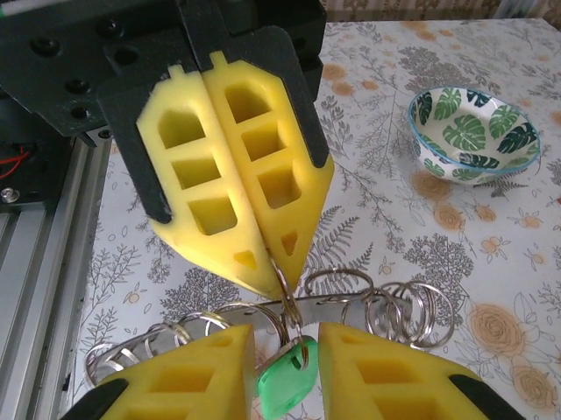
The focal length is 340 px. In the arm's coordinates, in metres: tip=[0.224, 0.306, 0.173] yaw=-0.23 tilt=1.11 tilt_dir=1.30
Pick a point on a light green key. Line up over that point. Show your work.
Light green key: pixel (285, 385)
Spot straight below the gripper: (283, 354)
Gap right in the image: about 0.002 m
Gap up in the image: about -0.007 m
Image right, in the arm's axes = (cos(yaw), sin(yaw)) = (cos(-0.23), sin(-0.23)) = (0.974, -0.228)
Image up, in the arm's axes = (-sin(yaw), cos(yaw)) = (0.228, 0.974)
Move = gap right * image right + gap up * image up = 0.002 * (0.974, -0.228) + (-0.007) * (0.228, 0.974) = (0.000, -0.007) m
New position = tip + move = (0.224, 0.306) + (0.000, -0.007) = (0.224, 0.299) m
Distance to move = sqrt(0.000^2 + (-0.007)^2) = 0.007 m
Lined up already (within 0.02 m)? 0.007 < 0.02, so yes
